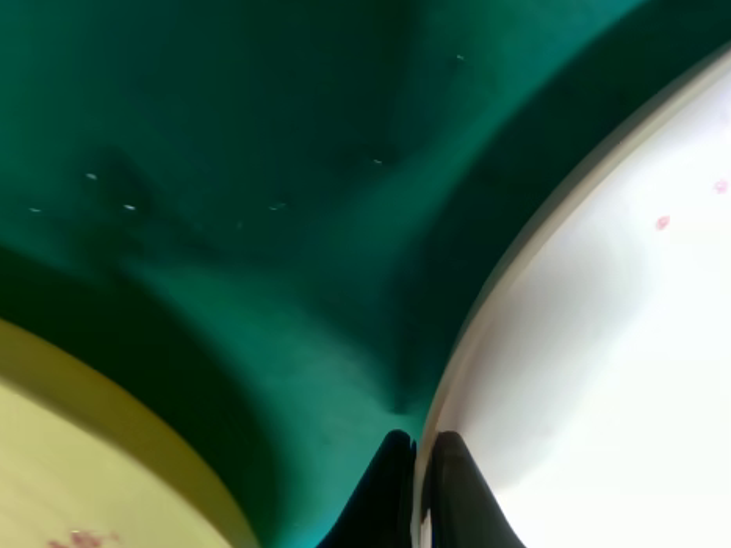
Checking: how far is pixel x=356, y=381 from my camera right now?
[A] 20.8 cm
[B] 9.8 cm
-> [B]
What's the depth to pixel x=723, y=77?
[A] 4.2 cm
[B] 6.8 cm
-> [B]
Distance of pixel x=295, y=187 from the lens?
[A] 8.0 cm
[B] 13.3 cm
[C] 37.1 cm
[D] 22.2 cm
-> [A]
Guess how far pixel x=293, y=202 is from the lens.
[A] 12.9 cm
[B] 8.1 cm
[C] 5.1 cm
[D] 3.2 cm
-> [B]
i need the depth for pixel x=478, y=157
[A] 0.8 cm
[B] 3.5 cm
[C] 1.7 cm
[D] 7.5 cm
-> [D]
